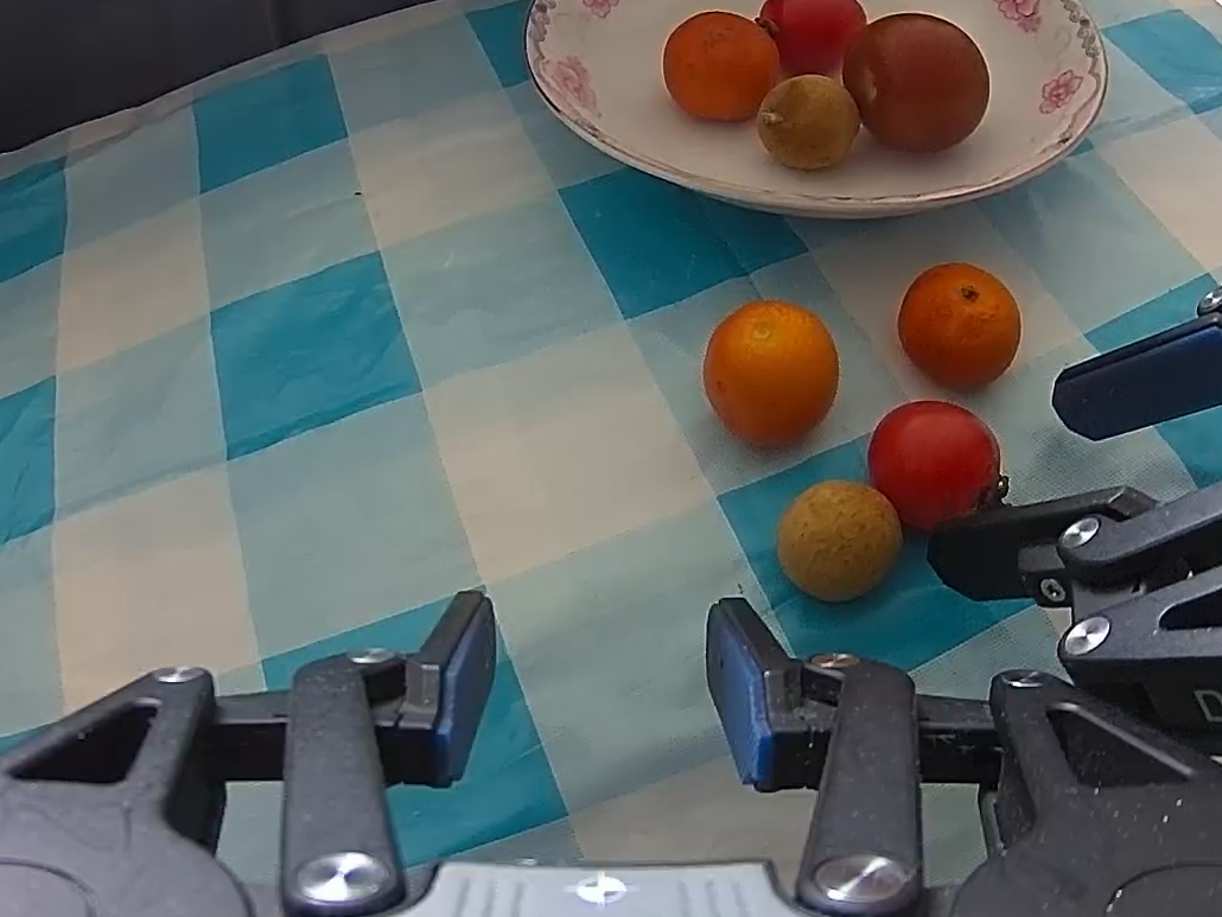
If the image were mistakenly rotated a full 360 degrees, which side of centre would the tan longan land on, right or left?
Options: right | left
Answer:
right
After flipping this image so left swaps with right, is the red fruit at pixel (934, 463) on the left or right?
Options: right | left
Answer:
left
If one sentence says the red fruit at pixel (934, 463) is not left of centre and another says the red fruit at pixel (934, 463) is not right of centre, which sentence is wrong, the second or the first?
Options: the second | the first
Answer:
the second
